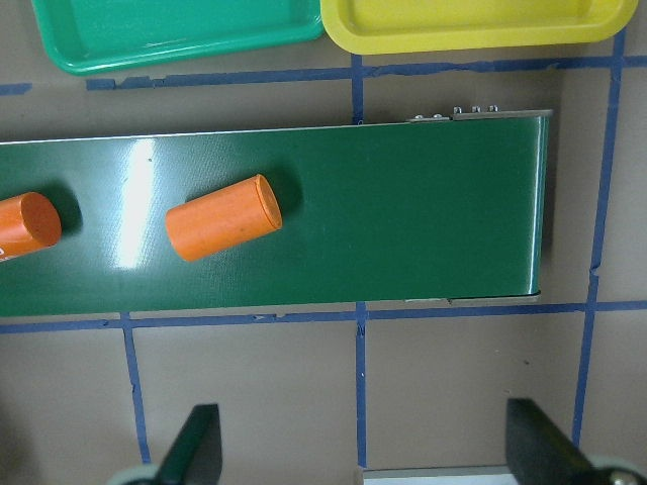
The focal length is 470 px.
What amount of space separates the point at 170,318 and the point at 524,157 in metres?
0.374

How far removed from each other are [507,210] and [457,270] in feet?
0.212

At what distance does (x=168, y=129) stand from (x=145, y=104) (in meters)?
0.030

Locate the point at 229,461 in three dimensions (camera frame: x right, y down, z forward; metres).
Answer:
(-0.110, 0.252, 0.542)

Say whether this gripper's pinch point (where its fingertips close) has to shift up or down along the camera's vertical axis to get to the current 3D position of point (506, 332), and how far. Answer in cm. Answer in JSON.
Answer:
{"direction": "down", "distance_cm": 3.8}

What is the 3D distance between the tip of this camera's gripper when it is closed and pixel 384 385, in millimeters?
371

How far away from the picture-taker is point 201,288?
1.352ft

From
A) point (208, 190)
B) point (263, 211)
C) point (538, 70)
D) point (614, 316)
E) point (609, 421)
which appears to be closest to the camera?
point (263, 211)

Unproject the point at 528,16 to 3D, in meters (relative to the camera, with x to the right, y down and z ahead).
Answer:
(0.179, -0.199, 0.413)

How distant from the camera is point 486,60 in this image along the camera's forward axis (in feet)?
1.393

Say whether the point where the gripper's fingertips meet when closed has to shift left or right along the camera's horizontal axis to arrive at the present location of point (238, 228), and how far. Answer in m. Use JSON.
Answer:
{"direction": "left", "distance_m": 0.080}

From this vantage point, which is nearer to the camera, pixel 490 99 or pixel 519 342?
pixel 490 99

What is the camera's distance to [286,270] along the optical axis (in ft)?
1.333

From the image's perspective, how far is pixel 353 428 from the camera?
1.737 feet

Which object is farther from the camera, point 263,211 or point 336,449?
point 336,449

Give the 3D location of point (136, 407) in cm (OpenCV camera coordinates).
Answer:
(-21.0, 18.4, 52.3)

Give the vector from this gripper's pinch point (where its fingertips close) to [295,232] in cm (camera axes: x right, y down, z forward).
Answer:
(-3.7, -6.6, 23.9)

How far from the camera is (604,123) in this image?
1.441 feet

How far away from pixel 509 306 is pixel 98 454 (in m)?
0.489

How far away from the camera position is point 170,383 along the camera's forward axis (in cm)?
51.4

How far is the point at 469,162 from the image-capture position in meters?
0.381

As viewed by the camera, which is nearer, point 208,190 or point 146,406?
point 208,190

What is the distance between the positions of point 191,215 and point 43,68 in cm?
21.5

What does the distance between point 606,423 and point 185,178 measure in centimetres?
52.2

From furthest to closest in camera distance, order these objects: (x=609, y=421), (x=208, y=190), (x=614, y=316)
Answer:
(x=609, y=421)
(x=614, y=316)
(x=208, y=190)

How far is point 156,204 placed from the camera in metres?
0.395

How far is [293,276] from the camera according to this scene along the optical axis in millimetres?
407
